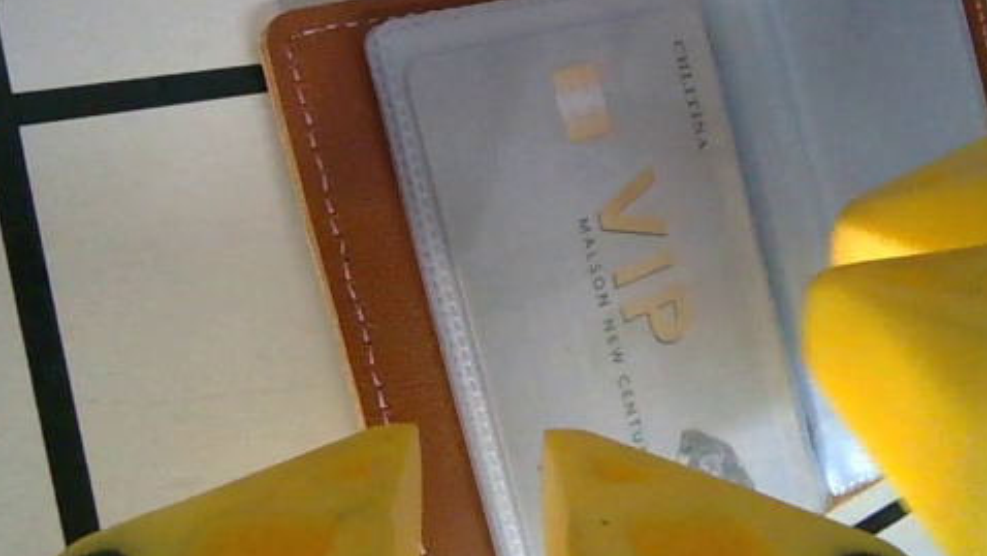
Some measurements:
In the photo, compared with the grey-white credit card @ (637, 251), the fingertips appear lower.
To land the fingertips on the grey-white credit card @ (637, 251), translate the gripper 2.4 cm to the right, 0.6 cm up and 3.8 cm forward.
